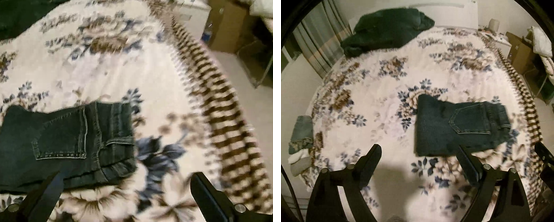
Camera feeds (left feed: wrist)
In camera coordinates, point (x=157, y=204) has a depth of 23 centimetres.
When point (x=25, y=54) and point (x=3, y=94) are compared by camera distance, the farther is point (x=25, y=54).
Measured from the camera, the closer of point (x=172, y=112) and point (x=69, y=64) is point (x=172, y=112).
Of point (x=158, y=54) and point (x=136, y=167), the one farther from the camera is point (x=158, y=54).
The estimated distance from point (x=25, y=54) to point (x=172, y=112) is 51 centimetres.
